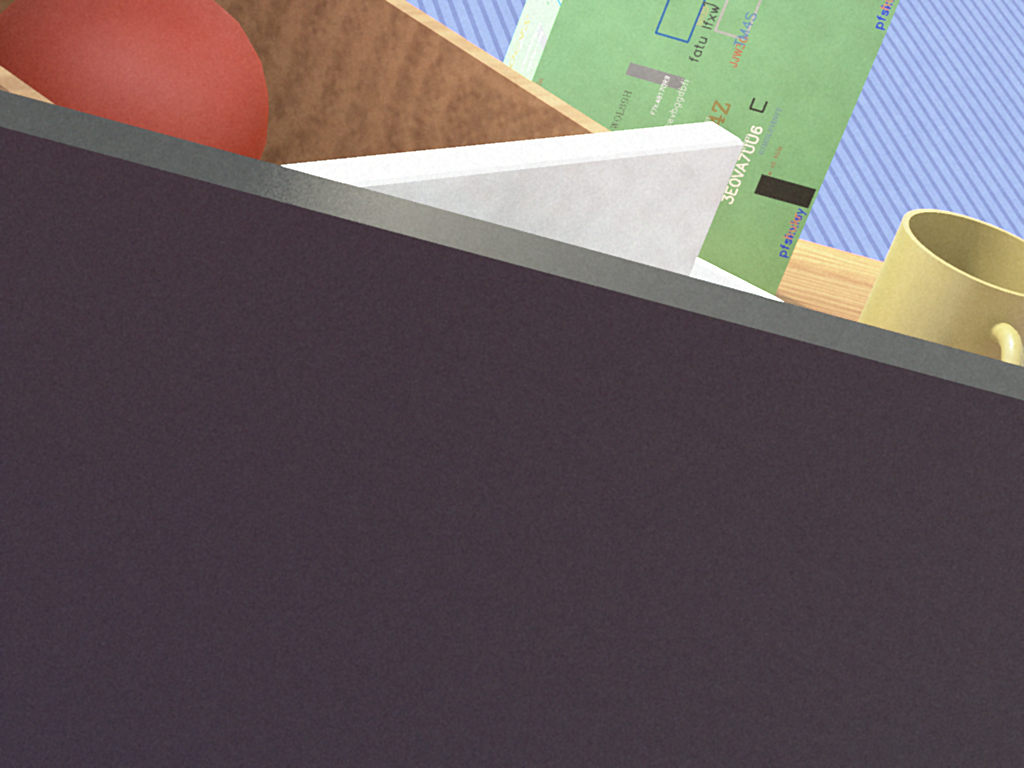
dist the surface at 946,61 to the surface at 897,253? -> around 4.12 meters
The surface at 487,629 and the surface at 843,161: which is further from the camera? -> the surface at 843,161
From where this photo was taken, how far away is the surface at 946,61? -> around 5.70 meters
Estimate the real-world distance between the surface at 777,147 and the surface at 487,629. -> around 0.96 meters
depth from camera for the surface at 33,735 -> around 0.78 meters
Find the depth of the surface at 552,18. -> around 1.68 meters
